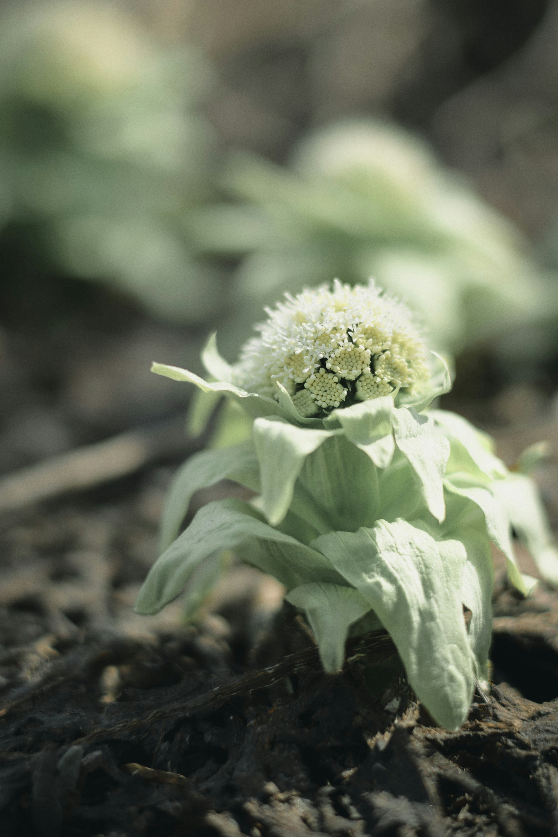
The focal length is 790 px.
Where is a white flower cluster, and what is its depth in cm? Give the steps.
Location: (335, 348)
Edges: (239, 360), (422, 338)
Apparent span = √((422 - 239)² + (360 - 338)²) = 184 px
Physical span ≈ 6.6 cm
Depth = focal length × physical span / apparent span = 790 × 6.6 / 184 = 28.3 cm
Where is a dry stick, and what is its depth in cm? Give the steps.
Location: (245, 684)
Edges: (77, 742), (391, 639)
Apparent span = √((391 - 77)² + (742 - 639)²) = 330 px
Physical span ≈ 11.9 cm
Depth = focal length × physical span / apparent span = 790 × 11.9 / 330 = 28.5 cm
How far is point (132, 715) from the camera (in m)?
0.280
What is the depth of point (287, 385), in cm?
28.2
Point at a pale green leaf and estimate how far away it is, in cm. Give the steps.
Location: (414, 607)
Edges: (374, 525), (468, 711)
Apparent span = √((468 - 374)² + (711 - 525)²) = 208 px
Physical span ≈ 6.7 cm
Depth = focal length × physical span / apparent span = 790 × 6.7 / 208 = 25.4 cm
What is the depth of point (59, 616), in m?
0.372
